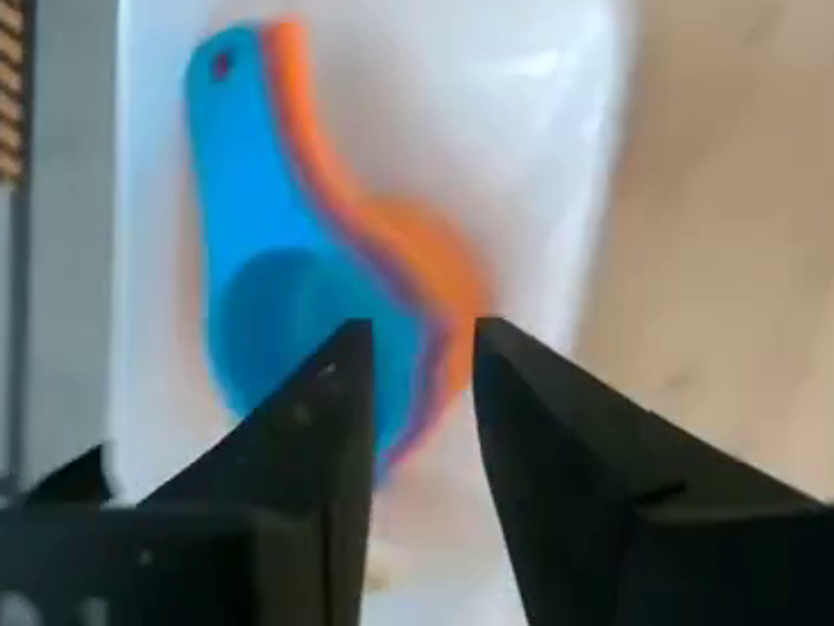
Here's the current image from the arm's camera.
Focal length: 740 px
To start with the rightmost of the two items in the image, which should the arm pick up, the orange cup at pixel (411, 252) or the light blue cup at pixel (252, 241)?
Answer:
The orange cup.
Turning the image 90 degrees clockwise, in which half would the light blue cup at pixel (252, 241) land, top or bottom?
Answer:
Top.
